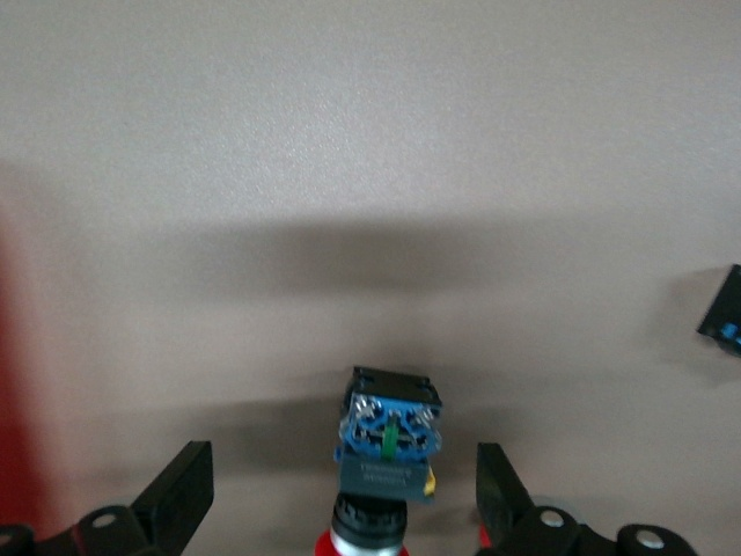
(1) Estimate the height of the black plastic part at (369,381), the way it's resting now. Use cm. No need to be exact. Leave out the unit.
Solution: 2
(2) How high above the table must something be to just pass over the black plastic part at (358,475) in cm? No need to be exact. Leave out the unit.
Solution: 3
